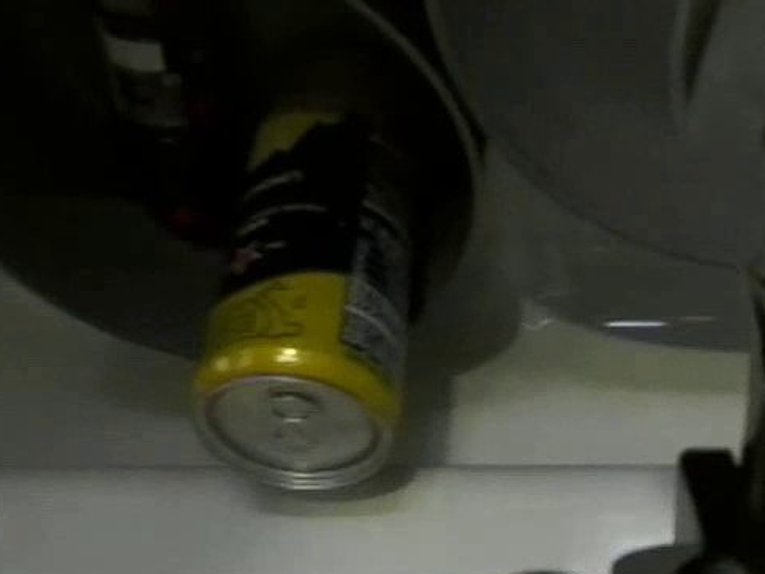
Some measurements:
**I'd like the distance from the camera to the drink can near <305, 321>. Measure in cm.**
31.5 centimetres

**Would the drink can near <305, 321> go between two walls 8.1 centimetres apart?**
yes

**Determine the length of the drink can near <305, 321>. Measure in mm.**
124 millimetres

